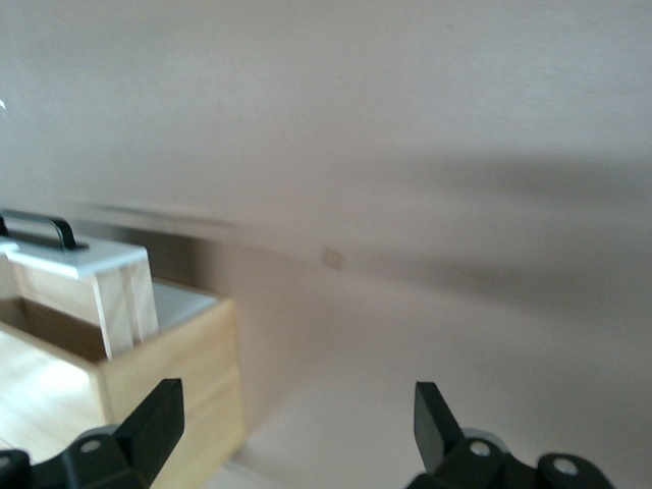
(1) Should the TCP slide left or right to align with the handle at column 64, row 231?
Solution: left
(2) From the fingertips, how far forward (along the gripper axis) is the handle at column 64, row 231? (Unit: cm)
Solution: roughly 26.4 centimetres
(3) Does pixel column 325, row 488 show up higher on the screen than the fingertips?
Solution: no
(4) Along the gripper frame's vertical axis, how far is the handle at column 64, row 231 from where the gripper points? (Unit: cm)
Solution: 4.5 centimetres up
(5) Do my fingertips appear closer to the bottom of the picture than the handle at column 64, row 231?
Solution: yes
